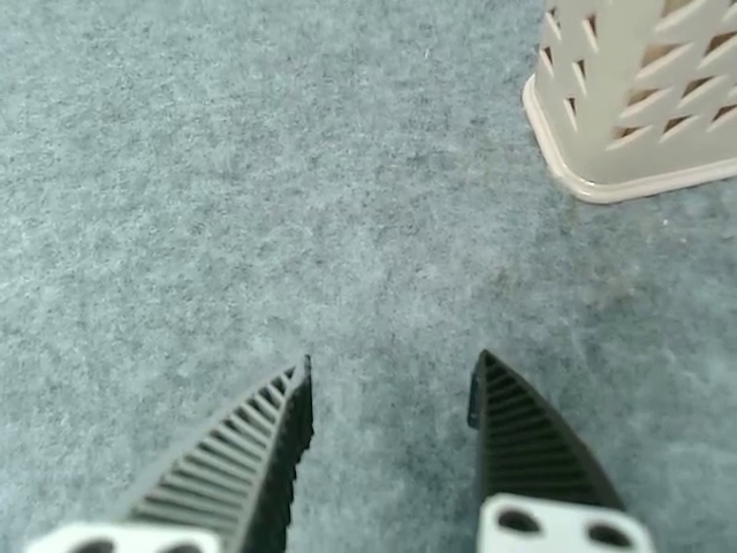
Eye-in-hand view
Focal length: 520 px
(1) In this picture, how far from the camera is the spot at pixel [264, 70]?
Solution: 233 millimetres
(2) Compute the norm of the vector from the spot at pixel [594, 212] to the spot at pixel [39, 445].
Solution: 202 millimetres
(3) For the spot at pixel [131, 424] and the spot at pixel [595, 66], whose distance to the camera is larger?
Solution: the spot at pixel [131, 424]
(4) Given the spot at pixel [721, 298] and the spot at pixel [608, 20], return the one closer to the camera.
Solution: the spot at pixel [608, 20]
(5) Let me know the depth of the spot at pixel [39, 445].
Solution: 176 millimetres
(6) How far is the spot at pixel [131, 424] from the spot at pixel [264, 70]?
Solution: 157 millimetres
